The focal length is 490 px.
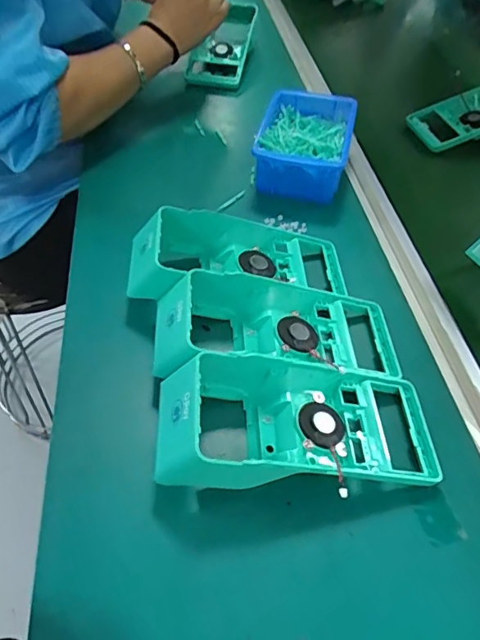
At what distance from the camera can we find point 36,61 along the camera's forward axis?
466mm

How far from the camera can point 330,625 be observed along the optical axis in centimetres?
28.1

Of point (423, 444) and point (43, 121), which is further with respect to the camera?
point (43, 121)

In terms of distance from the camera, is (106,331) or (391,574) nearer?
(391,574)

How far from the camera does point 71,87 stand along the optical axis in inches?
19.17

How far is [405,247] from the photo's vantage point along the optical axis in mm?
494

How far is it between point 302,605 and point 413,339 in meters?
0.23

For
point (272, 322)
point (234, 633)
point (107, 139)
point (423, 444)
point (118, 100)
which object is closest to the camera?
point (234, 633)

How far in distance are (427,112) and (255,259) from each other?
0.38m

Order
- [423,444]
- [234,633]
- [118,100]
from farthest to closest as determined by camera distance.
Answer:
[118,100], [423,444], [234,633]

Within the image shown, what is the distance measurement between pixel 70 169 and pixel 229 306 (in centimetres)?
39.6

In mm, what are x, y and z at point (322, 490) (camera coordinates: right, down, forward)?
(55, 114, 327)

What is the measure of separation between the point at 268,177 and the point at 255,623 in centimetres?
40.3

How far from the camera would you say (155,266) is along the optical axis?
394mm

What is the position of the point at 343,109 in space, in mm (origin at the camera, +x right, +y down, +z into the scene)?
(121, -247, 576)

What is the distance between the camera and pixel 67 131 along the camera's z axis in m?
0.56

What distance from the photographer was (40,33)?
0.50m

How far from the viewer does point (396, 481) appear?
32.4cm

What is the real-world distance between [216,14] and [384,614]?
660mm

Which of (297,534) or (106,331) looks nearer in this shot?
(297,534)

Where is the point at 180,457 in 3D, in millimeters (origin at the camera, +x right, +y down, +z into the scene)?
(-35, 82, 292)

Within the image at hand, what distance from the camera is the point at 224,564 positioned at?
0.982ft

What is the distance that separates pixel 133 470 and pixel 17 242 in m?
0.46
